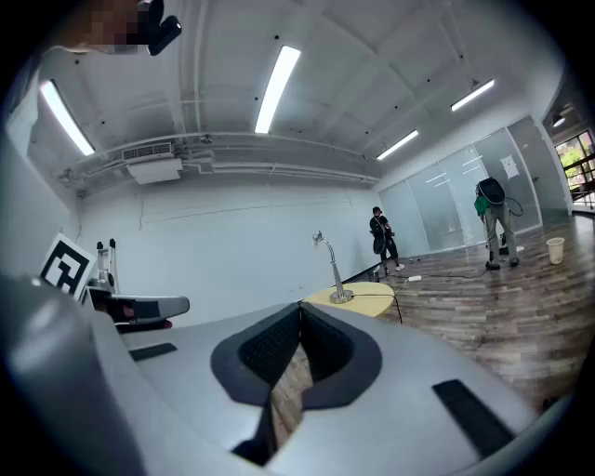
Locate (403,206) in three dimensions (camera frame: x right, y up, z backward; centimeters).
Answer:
(341.0, 88.4, -383.0)

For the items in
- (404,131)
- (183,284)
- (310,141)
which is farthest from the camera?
(404,131)

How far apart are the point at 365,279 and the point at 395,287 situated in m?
1.057

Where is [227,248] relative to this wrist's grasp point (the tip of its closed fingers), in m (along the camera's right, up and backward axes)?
(-1.332, -0.220, -2.387)

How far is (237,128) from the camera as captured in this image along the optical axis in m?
2.418

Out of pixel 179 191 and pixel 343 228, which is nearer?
pixel 179 191

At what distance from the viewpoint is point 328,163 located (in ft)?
12.733

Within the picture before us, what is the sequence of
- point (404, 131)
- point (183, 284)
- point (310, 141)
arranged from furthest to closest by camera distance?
1. point (404, 131)
2. point (310, 141)
3. point (183, 284)

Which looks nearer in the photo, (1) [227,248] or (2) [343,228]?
(1) [227,248]

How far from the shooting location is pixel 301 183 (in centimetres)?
358.4

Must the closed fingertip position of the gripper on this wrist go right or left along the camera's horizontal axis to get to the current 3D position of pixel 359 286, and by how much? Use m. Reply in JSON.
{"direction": "right", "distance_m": 0.466}

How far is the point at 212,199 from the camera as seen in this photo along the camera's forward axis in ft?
8.449

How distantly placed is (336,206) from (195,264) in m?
3.642

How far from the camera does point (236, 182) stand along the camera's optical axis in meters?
2.870

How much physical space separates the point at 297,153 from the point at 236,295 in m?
3.675

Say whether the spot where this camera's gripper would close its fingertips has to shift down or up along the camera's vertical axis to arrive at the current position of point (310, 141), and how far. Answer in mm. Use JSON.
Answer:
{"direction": "up", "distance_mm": 1855}

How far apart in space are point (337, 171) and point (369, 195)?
2.120 meters

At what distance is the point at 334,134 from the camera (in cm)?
332.0

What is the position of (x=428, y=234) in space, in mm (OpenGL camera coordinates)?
(3836, -12, -3245)

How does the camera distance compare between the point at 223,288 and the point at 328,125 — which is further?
the point at 328,125

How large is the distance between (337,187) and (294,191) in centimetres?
151.8

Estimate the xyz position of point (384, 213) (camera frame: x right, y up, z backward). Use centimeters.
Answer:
(308.6, 74.8, -450.0)

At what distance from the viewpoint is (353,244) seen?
3.809 meters

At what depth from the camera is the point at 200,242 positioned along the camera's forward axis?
7.591 ft

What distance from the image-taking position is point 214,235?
2448 millimetres

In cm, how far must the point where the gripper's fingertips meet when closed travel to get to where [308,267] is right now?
306.1

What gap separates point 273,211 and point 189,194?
1.840 metres
